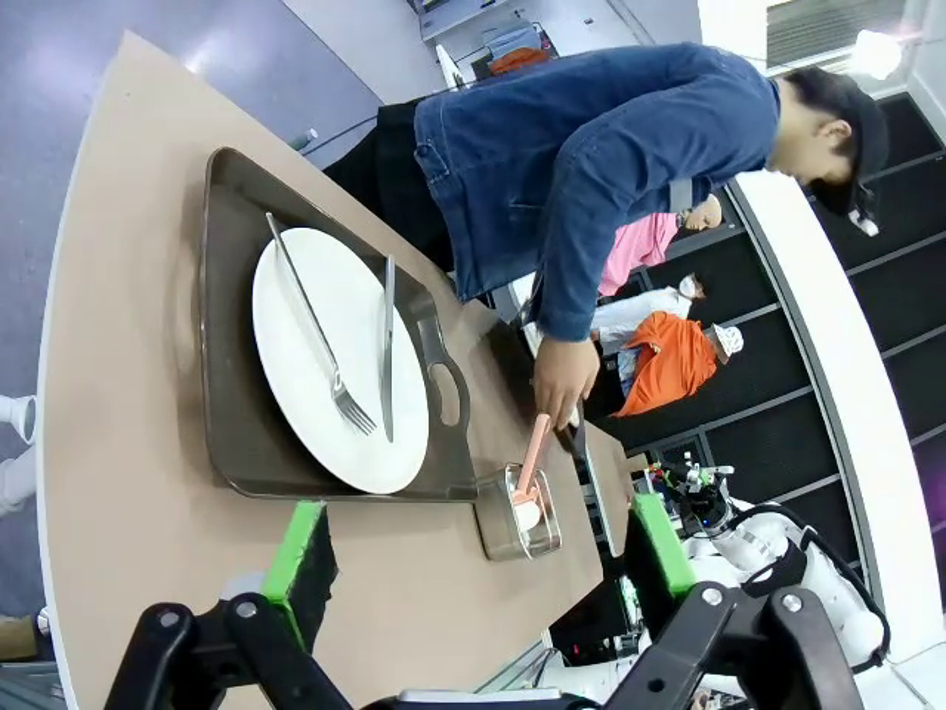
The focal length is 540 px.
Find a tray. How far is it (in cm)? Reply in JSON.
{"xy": [257, 454], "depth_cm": 35.0}
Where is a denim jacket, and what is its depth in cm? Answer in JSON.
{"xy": [540, 159], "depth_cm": 74.1}
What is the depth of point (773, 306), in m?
4.103
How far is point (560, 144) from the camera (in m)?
0.725
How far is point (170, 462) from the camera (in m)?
0.283
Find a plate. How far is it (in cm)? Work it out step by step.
Location: (346, 295)
Endpoints: (282, 232), (397, 491)
Apparent size = sqrt((397 - 282)^2 + (491 - 232)^2) = 283 px
Real size: about 25.0 cm
Depth = focal length * real size / apparent size = 540 * 25.0 / 283 = 47.7 cm
